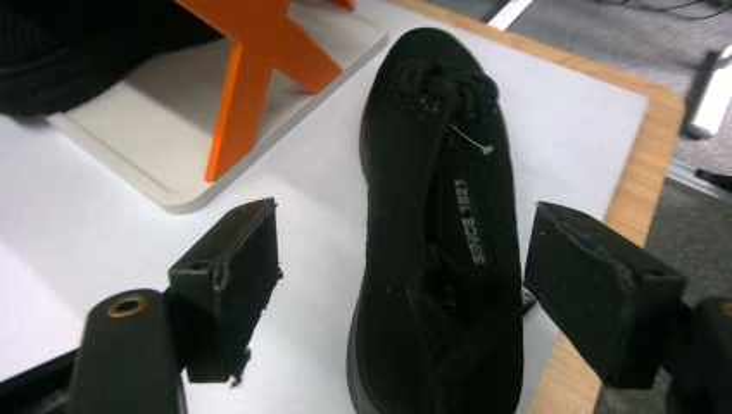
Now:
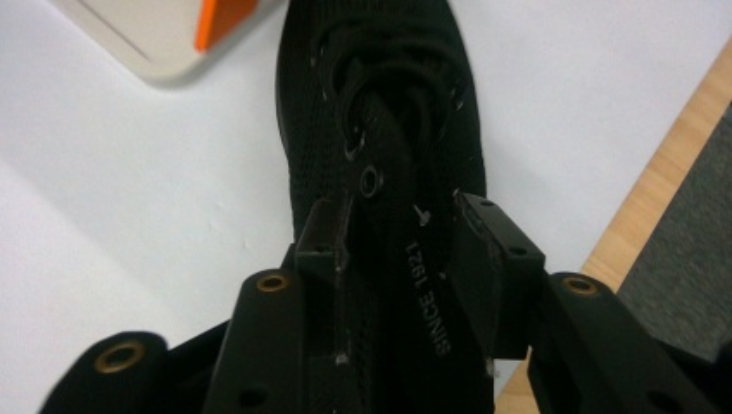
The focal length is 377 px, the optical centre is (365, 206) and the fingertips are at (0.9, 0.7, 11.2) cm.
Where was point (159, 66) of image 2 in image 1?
[177, 196]
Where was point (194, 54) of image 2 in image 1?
[206, 185]
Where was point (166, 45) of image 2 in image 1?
[184, 178]
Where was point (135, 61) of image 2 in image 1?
[156, 193]
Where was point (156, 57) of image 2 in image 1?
[175, 189]
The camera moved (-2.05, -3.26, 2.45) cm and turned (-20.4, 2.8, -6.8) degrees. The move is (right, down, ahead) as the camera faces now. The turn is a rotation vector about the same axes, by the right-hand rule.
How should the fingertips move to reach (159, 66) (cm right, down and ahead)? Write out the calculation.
Same point in image 1: (177, 196)
Lens distortion: small
With the camera's turn undone = (177, 196) rotated by (20.4, -2.8, 6.8) degrees = (146, 25)
Parallax in y = 25 − 66 = -41 px
Pixels from centre = 25 − 206 = -181 px
Depth = (focal length × move down − pixels from centre × move ahead) / parallax = (377 × (-3.26) − (-181) × 2.45) / (-41) = (-1229.02 − (-443.45)) / (-41) = -785.57 / (-41) = 19.2 cm
Right of the camera = (x − centre x) × depth / focal length = (159 − 365) × 19.2 / 377 = -10.5 cm
Down from the camera = (y − centre y) × depth / focal length = (66 − 206) × 19.2 / 377 = -7.1 cm
Offset = (right, down, depth) − fingertips = (-10.5, -7.1, 19.2) − (0.9, 0.7, 11.2) = (-11.4, -7.8, 8.0) cm
Between the fingers? no
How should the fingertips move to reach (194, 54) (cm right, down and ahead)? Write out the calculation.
Same point in image 1: (206, 185)
Lens distortion: small
With the camera's turn undone = (206, 185) rotated by (20.4, -2.8, 6.8) degrees = (179, 16)
Parallax in y = 16 − 54 = -38 px
Pixels from centre = 16 − 206 = -190 px
Depth = (focal length × move down − pixels from centre × move ahead) / parallax = (377 × (-3.26) − (-190) × 2.45) / (-38) = (-1229.02 − (-465.5)) / (-38) = -763.52 / (-38) = 20.1 cm
Right of the camera = (x − centre x) × depth / focal length = (194 − 365) × 20.1 / 377 = -9.1 cm
Down from the camera = (y − centre y) × depth / focal length = (54 − 206) × 20.1 / 377 = -8.1 cm
Offset = (right, down, depth) − fingertips = (-9.1, -8.1, 20.1) − (0.9, 0.7, 11.2) = (-10.0, -8.8, 8.9) cm
Between the fingers? no
